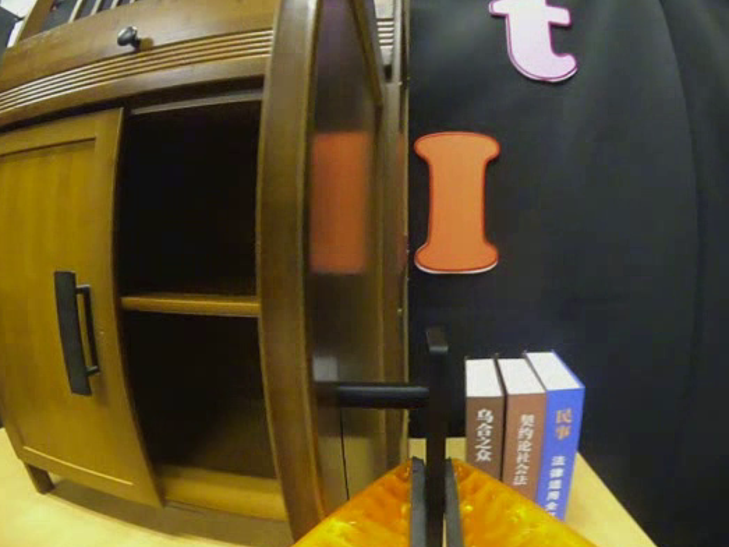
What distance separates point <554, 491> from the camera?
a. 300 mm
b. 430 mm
b. 430 mm

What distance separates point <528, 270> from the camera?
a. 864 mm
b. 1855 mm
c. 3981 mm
a. 864 mm

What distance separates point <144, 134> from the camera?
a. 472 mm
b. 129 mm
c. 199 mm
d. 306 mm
a. 472 mm

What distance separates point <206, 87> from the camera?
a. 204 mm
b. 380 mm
b. 380 mm

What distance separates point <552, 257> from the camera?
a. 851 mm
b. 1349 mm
a. 851 mm

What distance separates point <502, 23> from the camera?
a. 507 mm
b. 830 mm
b. 830 mm

